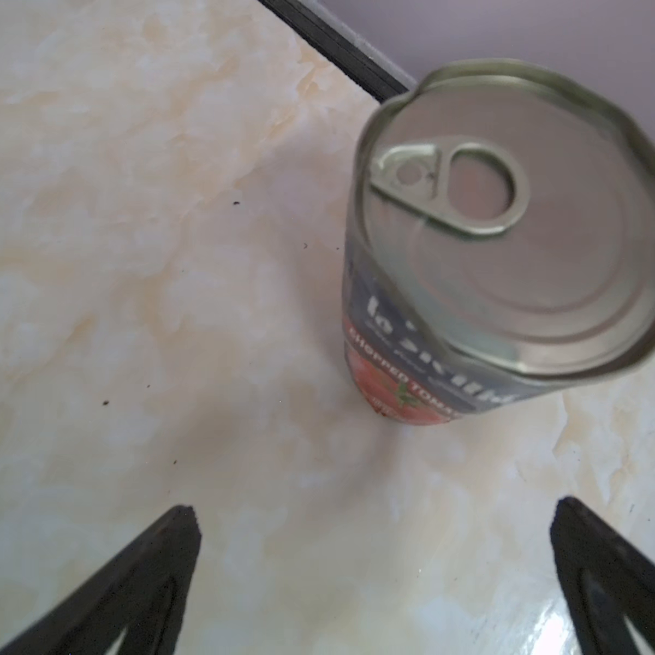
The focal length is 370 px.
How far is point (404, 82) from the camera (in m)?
0.296
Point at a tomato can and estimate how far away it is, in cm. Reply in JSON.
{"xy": [521, 226], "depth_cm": 7.7}
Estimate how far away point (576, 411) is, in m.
0.173
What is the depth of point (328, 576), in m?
0.143
